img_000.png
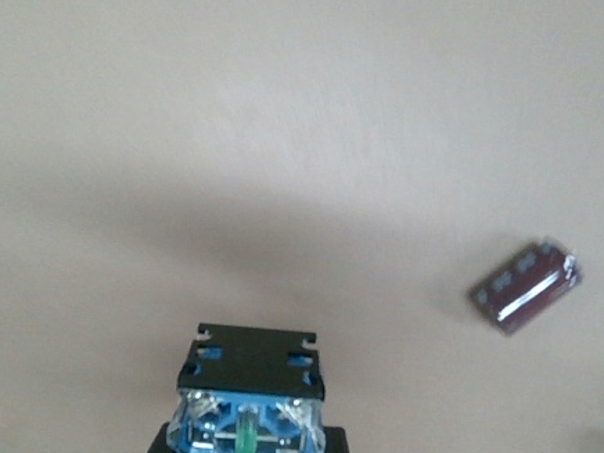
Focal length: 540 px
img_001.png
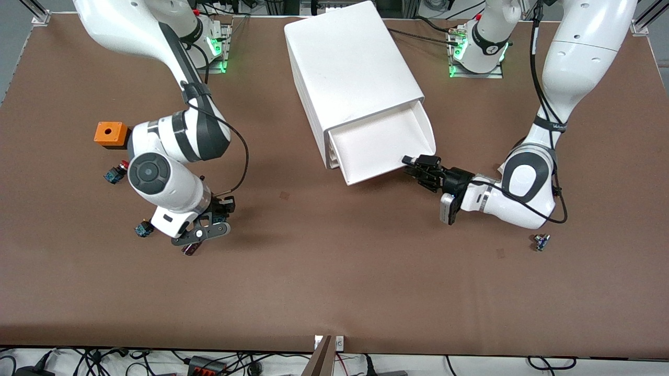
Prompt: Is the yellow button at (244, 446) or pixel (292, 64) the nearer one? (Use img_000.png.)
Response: yellow button at (244, 446)

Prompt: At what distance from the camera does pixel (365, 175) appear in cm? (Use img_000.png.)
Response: 30.5

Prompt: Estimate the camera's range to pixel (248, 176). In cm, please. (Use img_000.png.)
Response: 30.4

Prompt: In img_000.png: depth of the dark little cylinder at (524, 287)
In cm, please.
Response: 28.9

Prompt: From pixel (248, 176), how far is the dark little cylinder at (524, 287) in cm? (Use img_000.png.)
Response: 16.2

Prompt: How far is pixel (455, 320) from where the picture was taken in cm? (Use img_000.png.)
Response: 31.5

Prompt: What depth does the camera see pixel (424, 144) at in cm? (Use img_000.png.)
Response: 30.4

